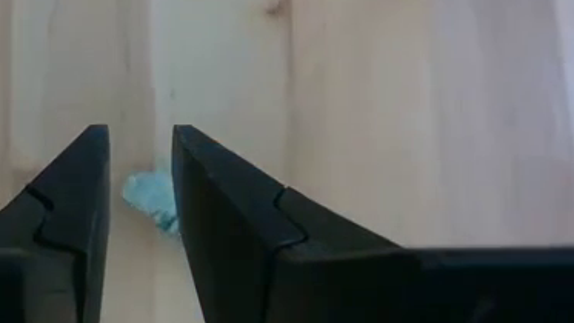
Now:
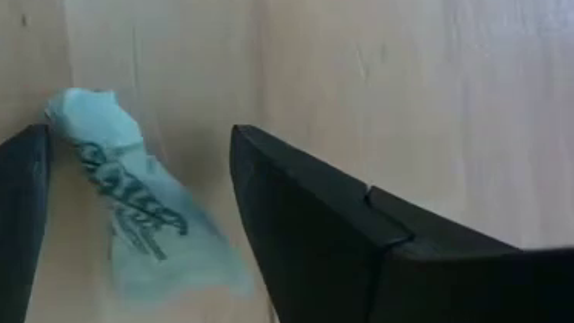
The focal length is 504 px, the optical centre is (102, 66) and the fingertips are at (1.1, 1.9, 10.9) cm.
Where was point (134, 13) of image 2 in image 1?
[202, 112]
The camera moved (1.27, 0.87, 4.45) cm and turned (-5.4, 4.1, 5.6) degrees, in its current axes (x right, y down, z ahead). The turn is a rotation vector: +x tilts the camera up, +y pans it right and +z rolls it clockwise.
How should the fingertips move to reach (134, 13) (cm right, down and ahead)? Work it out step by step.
Same point in image 1: (202, 112)
Lens distortion: small
With the camera's turn undone = (202, 112) rotated by (5.4, -4.1, -5.6) degrees = (166, 56)
Disparity in y = 56 - 13 = 43 px
Pixels from centre = 56 - 66 = -10 px
Depth = (focal length * move down - pixels from centre * move ahead) / disparity = (504 * 0.87 - (-10) * 4.45) / 43 = (438.48 - (-44.5)) / 43 = 482.98 / 43 = 11.2 cm
Right of the camera = (x - centre x) * depth / focal length = (134 - 102) * 11.2 / 504 = 0.7 cm
Down from the camera = (y - centre y) * depth / focal length = (13 - 66) * 11.2 / 504 = -1.2 cm
From the fingertips = (right, down, depth) - fingertips = (0.7, -1.2, 11.2) - (1.1, 1.9, 10.9) = (-0.4, -3.1, 0.3) cm
Would closing now pinch that exact spot? no
